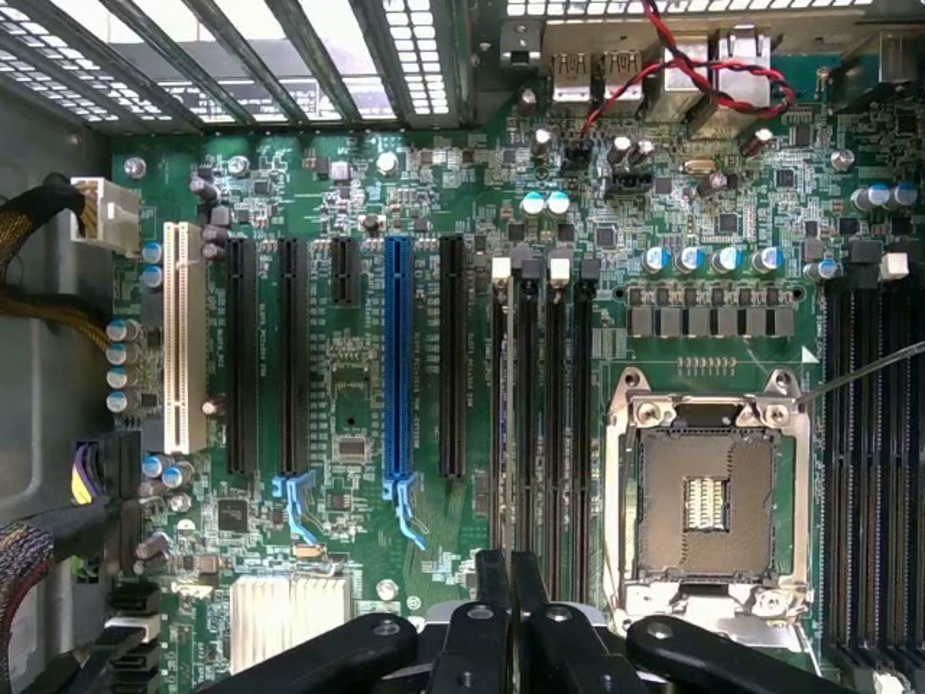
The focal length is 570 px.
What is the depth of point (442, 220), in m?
0.219
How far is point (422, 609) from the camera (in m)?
0.222
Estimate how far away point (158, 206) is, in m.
0.224
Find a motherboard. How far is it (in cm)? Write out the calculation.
Pixel: (419, 350)
Edges: (115, 387), (856, 360)
Size in pixels = sqrt((856 - 115)**2 + (387 - 360)**2) = 741 px
Physical size ~ 28.2 cm
Distance = focal length * physical size / size in pixels = 570 * 28.2 / 741 = 21.7 cm
